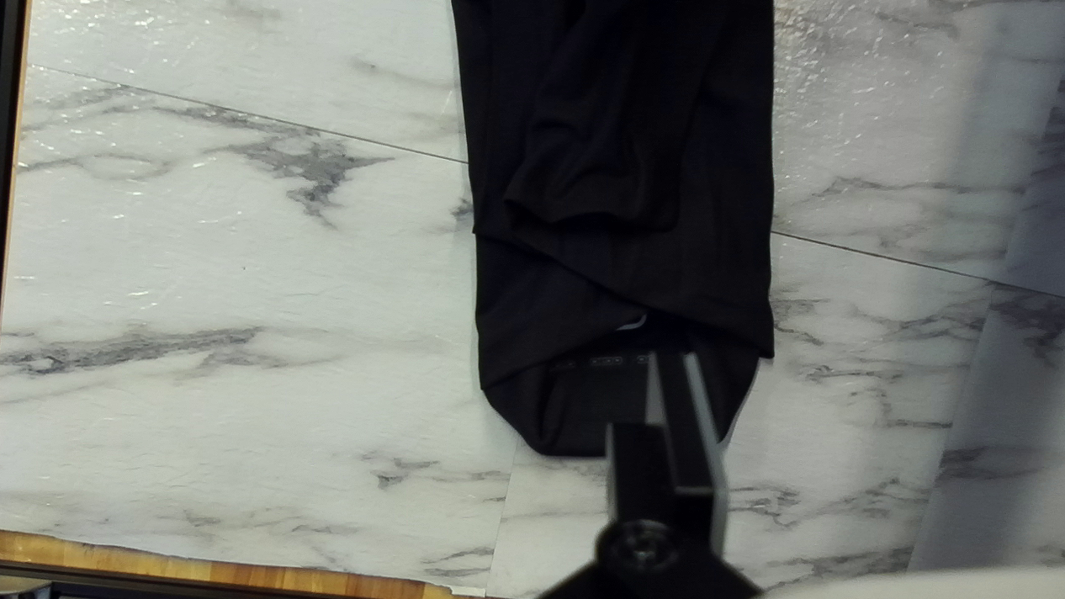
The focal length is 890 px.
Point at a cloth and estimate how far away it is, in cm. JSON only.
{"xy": [611, 5], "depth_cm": 47.8}
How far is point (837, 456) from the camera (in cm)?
62.3
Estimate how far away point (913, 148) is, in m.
0.580
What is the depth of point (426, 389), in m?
0.557
